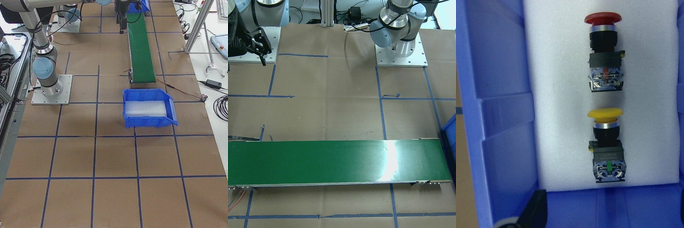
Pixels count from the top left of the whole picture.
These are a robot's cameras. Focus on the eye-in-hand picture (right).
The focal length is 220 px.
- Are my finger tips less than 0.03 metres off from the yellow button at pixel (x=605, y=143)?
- No
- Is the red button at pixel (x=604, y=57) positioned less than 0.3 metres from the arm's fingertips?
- Yes
